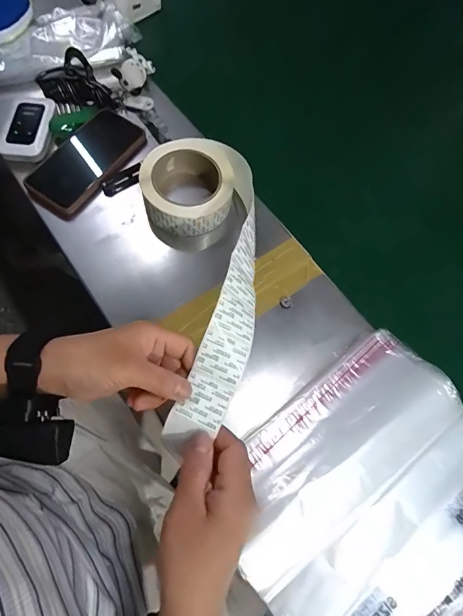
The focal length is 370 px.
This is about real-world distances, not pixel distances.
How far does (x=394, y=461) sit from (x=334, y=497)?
0.068m

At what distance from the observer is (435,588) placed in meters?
0.336

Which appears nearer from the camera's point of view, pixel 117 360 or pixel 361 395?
pixel 117 360

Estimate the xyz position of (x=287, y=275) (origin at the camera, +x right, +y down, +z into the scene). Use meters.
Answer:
(0.065, -0.038, 0.443)

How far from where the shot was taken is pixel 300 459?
35.2cm

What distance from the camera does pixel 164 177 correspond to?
0.471 metres

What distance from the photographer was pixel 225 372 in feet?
0.964

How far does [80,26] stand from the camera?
539 millimetres

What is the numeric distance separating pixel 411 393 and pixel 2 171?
5.990 ft

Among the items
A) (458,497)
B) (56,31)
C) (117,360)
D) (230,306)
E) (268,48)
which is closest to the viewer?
(117,360)

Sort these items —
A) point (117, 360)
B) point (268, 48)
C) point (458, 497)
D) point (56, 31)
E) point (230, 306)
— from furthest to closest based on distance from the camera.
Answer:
point (268, 48), point (56, 31), point (458, 497), point (230, 306), point (117, 360)

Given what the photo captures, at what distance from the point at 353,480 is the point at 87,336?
0.274 metres

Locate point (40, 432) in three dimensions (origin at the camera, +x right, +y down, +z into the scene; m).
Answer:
(-0.139, 0.090, 0.258)

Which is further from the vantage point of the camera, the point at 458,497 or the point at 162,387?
the point at 458,497

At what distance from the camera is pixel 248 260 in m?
0.360

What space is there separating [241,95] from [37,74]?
57.7 centimetres

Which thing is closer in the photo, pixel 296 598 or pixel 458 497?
pixel 296 598

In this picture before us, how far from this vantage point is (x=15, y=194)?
1611 mm

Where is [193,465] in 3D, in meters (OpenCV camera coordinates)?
(-0.028, 0.113, 0.264)

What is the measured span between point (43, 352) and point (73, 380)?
0.102ft

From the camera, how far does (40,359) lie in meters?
0.263

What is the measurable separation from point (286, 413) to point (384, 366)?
0.386 ft

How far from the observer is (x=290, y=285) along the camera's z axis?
1.445 feet
